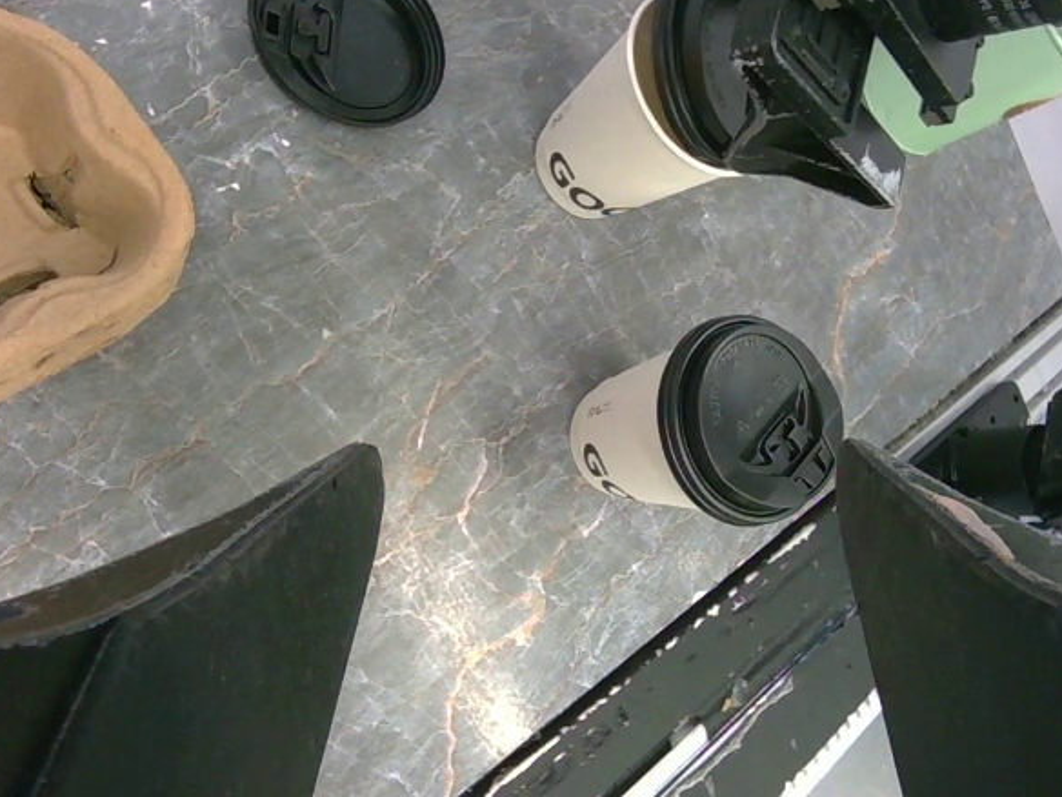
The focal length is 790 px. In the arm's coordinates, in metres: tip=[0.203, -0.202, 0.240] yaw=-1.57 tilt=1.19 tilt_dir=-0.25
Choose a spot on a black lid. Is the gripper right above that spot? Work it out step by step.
Black lid: pixel (344, 24)
Where the gripper would land: (332, 514)
Offset right in the picture ≈ -0.017 m
Offset up in the picture ≈ 0.228 m
Picture right, in the arm's axes = (cos(yaw), sin(yaw)) = (cos(-1.57), sin(-1.57)) = (0.001, -1.000)
Picture up, in the arm's axes = (-sin(yaw), cos(yaw)) = (1.000, 0.001)
Move = offset right * picture right + offset up * picture up = -0.017 * (0.001, -1.000) + 0.228 * (1.000, 0.001) = (0.228, 0.017) m
Goal = tip + move = (0.203, -0.202) + (0.228, 0.017) = (0.431, -0.185) m
Length of the move = sqrt(0.228^2 + 0.017^2) = 0.229 m
Lined up (within 0.02 m)? 0.229 >= 0.02, so no
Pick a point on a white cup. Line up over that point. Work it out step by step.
White cup: pixel (611, 161)
Where the gripper would land: (332, 514)
Offset right in the picture ≈ 0.098 m
Offset up in the picture ≈ 0.161 m
Picture right, in the arm's axes = (cos(yaw), sin(yaw)) = (cos(-1.57), sin(-1.57)) = (0.001, -1.000)
Picture up, in the arm's axes = (-sin(yaw), cos(yaw)) = (1.000, 0.001)
Move = offset right * picture right + offset up * picture up = 0.098 * (0.001, -1.000) + 0.161 * (1.000, 0.001) = (0.161, -0.098) m
Goal = tip + move = (0.203, -0.202) + (0.161, -0.098) = (0.364, -0.300) m
Length of the move = sqrt(0.161^2 + (-0.098)^2) = 0.188 m
Lined up before the move (within 0.02 m)? 0.188 >= 0.02, so no
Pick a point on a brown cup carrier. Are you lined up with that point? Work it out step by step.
Brown cup carrier: pixel (11, 197)
Where the gripper would land: (332, 514)
Offset right in the picture ≈ -0.124 m
Offset up in the picture ≈ 0.100 m
Picture right, in the arm's axes = (cos(yaw), sin(yaw)) = (cos(-1.57), sin(-1.57)) = (0.001, -1.000)
Picture up, in the arm's axes = (-sin(yaw), cos(yaw)) = (1.000, 0.001)
Move = offset right * picture right + offset up * picture up = -0.124 * (0.001, -1.000) + 0.100 * (1.000, 0.001) = (0.100, 0.124) m
Goal = tip + move = (0.203, -0.202) + (0.100, 0.124) = (0.303, -0.078) m
Length of the move = sqrt(0.100^2 + 0.124^2) = 0.159 m
Lined up (within 0.02 m)? 0.159 >= 0.02, so no
